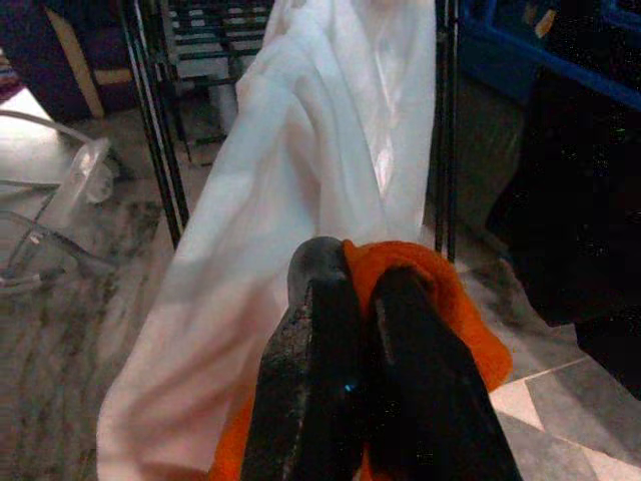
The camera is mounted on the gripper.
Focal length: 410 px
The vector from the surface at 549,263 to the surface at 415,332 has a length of 437 mm.
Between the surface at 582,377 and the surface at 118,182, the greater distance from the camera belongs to the surface at 118,182.
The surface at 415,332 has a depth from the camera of 61 mm.
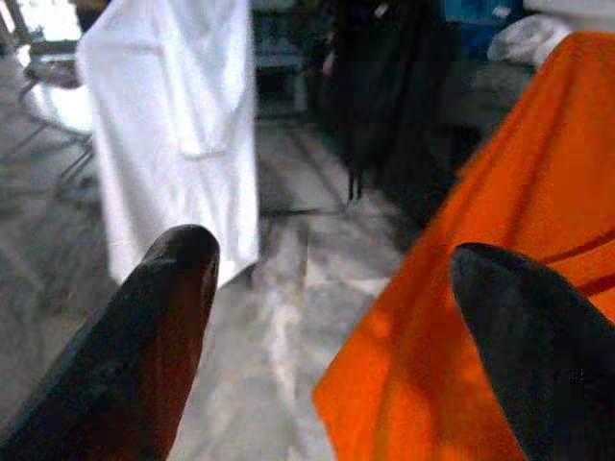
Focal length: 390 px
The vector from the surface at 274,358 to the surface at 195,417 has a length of 206 mm.
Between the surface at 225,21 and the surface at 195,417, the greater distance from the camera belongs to the surface at 195,417.
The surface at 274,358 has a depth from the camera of 898 mm.
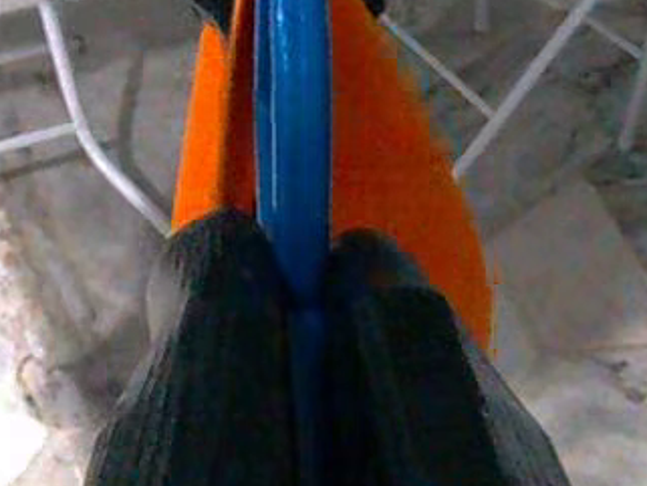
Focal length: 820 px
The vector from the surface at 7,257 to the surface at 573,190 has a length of 838 mm.
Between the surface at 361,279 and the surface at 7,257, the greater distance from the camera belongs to the surface at 7,257.
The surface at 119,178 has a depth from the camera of 1101 mm.
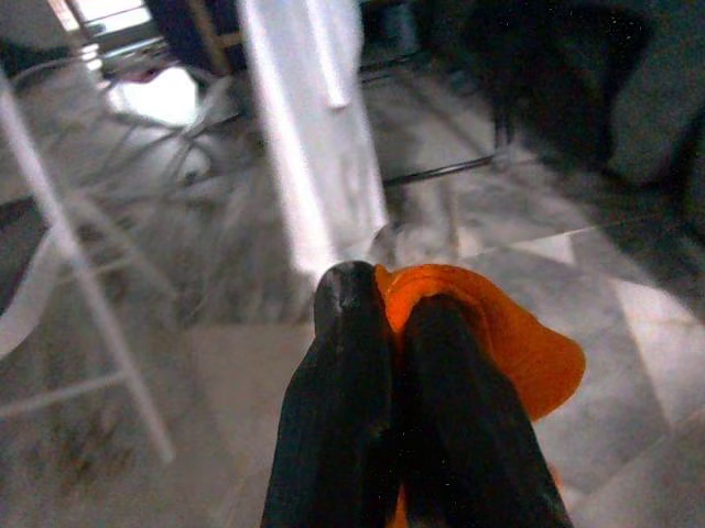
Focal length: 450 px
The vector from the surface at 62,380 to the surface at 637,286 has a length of 1203 mm.
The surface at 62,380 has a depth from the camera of 928 mm.
